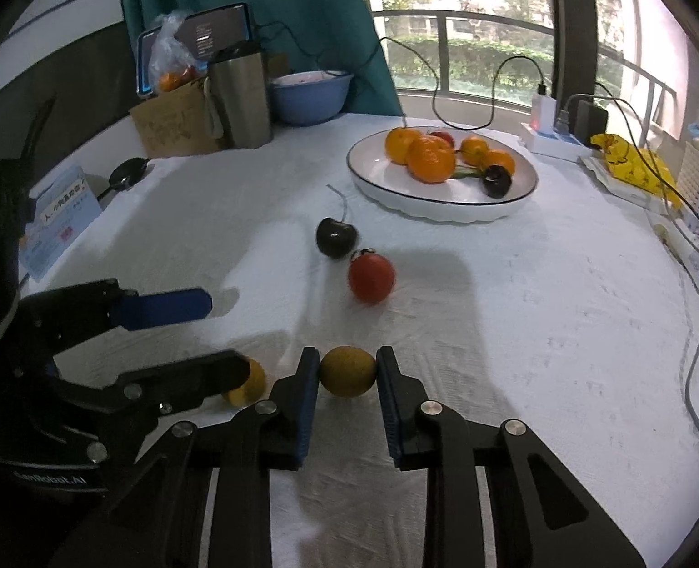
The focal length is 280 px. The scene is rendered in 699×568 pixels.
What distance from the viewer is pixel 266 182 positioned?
280 mm

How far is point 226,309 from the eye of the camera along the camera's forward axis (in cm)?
17.1

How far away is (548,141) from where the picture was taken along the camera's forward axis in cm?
27.4

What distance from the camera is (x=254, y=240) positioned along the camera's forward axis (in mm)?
213

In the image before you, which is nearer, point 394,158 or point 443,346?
point 443,346

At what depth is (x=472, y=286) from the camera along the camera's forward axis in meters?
0.160

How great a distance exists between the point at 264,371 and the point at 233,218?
168mm

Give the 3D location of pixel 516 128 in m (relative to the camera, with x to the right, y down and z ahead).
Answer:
(1.049, -0.965, 1.322)

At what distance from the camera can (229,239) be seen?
0.220 metres

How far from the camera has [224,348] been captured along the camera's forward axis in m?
0.151

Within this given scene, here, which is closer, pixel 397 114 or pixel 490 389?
pixel 490 389

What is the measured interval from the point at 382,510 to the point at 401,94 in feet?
6.638

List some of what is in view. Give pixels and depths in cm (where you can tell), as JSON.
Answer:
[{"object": "cardboard box", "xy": [173, 125], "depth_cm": 35.5}, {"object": "steel tumbler", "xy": [239, 102], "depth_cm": 30.4}, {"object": "dark cherry", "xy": [335, 238], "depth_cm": 17.9}, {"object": "yellow bag", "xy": [636, 164]}, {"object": "white plate", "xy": [377, 175], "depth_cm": 25.0}, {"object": "blue bowl", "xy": [311, 95], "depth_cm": 35.2}]

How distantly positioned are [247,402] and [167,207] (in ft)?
0.928

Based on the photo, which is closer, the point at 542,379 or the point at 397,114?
the point at 542,379

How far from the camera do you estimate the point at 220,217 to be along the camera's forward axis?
246 mm

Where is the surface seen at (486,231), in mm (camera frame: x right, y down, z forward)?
(104, -39, 192)

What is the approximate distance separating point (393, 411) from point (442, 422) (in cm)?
1.6
